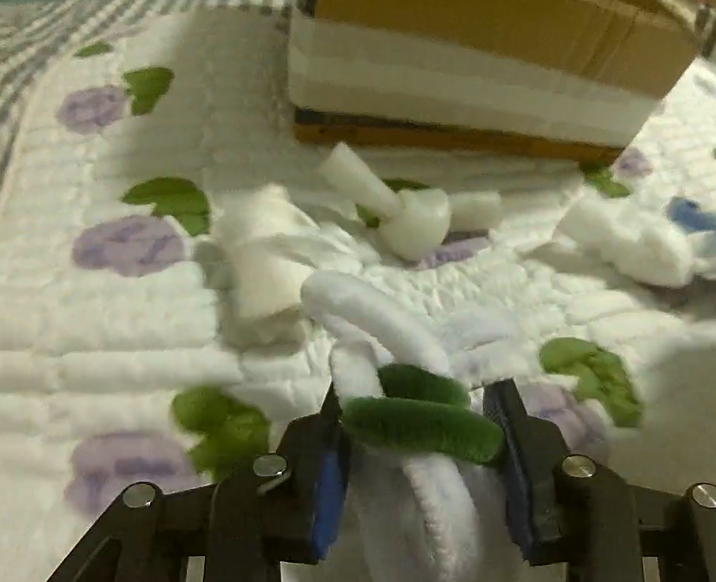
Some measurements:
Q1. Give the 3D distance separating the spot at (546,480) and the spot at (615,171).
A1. 252 millimeters

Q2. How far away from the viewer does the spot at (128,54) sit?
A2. 224 millimeters

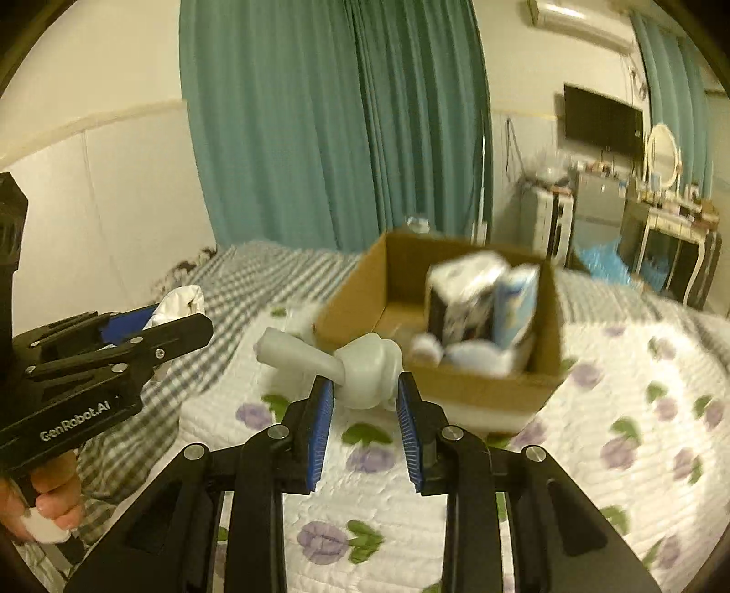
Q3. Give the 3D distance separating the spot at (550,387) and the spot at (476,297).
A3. 109 millimeters

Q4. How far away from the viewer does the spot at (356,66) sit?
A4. 1513 millimeters

